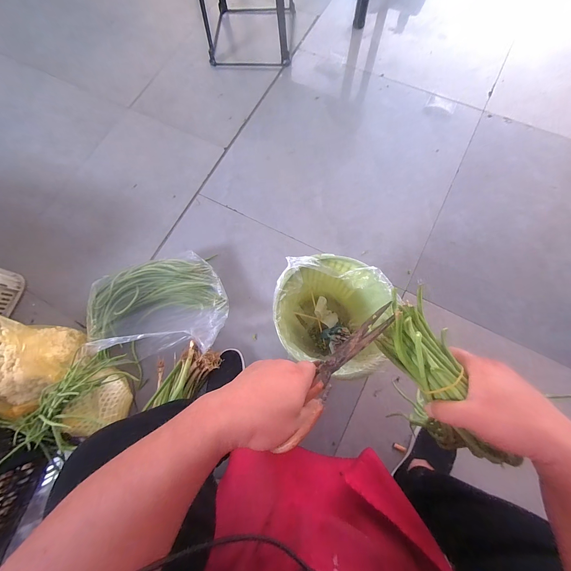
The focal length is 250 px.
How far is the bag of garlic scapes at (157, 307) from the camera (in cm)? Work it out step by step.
Endpoints: (86, 307), (228, 307)
True span: about 42.3 cm
Apparent span = 228 - 86 = 142 px
Depth = focal length * true span / apparent span = 250 * 42.3 / 142 = 74.5 cm
